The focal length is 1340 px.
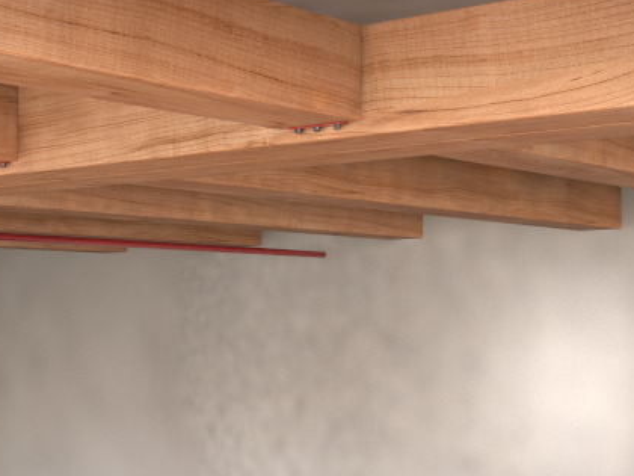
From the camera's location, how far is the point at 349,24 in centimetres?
375

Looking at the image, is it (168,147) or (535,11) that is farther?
(168,147)

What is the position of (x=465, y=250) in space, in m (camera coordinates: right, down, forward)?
(1.01, 0.09, 9.29)

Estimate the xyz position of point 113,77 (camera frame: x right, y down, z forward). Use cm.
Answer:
(-47, -37, 306)

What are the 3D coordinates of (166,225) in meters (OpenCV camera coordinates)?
(-1.07, -0.09, 9.52)

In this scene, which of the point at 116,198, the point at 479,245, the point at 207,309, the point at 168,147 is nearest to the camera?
the point at 168,147

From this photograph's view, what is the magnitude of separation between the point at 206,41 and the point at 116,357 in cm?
828

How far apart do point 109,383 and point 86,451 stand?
2.17ft

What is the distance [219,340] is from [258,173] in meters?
5.01

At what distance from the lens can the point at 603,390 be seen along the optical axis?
28.3 ft

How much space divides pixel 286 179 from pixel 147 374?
5.51 m

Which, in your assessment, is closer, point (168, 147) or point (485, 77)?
point (485, 77)

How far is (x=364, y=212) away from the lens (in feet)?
29.3

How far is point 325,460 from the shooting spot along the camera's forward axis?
9.92 m

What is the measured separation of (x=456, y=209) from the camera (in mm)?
7021

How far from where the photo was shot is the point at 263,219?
8071mm

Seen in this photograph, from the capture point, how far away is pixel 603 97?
3.36 m

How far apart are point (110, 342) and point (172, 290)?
0.84 metres

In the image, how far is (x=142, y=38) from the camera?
10.1 feet

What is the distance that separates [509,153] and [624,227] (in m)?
4.23

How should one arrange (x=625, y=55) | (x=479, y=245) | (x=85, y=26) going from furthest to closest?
(x=479, y=245)
(x=625, y=55)
(x=85, y=26)

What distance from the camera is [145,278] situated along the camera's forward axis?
36.5 ft

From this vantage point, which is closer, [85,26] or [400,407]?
[85,26]
